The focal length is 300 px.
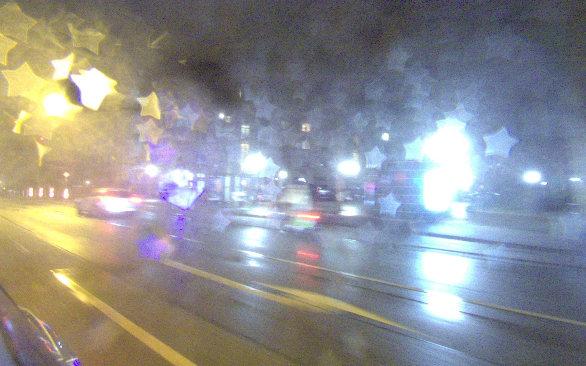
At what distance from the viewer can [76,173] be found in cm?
7007

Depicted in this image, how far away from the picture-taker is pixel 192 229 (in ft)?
41.9

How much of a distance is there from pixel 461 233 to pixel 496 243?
4.47 ft

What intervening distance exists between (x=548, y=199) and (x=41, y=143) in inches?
2741

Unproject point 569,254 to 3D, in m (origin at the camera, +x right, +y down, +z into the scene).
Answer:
(7.15, 1.79, 7.75)

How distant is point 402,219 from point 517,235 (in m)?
4.43

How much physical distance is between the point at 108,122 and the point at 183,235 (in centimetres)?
5092

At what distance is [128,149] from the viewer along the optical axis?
48977mm

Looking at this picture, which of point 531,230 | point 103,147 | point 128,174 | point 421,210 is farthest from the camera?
point 103,147

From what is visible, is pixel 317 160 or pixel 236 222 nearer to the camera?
pixel 236 222

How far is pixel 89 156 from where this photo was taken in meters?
62.1

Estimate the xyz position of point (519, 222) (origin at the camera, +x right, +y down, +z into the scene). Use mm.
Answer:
(9695, 1657, 12775)

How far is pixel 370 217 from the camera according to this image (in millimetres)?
15927

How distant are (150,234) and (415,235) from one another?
9.47 metres

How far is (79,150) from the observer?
67908 mm

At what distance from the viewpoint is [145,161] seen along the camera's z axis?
50188 mm

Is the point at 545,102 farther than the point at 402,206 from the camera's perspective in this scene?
Yes

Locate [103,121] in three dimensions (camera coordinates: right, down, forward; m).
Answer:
(-34.77, -11.00, 57.27)

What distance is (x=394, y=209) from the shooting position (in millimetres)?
13892

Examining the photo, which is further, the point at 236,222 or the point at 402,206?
the point at 236,222

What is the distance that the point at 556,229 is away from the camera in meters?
10.9

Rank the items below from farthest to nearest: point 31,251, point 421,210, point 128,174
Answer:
1. point 128,174
2. point 421,210
3. point 31,251

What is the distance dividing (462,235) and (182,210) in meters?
19.4
